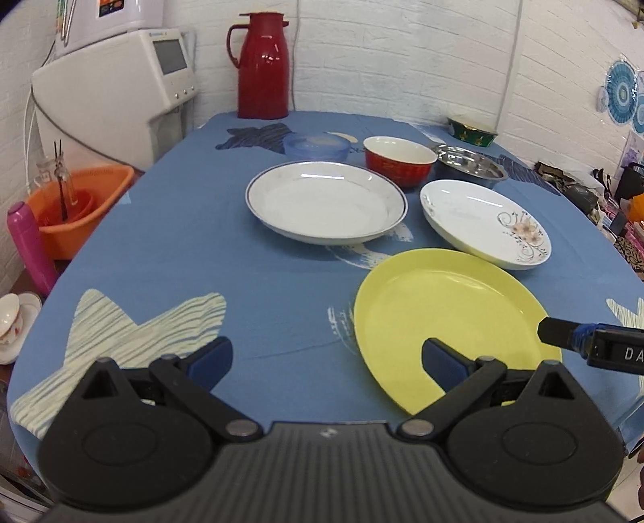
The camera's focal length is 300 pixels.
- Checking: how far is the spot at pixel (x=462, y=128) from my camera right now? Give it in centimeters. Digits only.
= 71
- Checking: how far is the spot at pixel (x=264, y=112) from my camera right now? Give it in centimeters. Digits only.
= 67
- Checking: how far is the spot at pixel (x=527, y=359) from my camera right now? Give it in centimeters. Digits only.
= 21
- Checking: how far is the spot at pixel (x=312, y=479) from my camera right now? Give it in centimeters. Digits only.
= 4
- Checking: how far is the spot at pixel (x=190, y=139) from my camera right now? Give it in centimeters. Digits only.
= 53
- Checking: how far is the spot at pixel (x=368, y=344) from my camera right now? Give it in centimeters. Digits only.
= 21
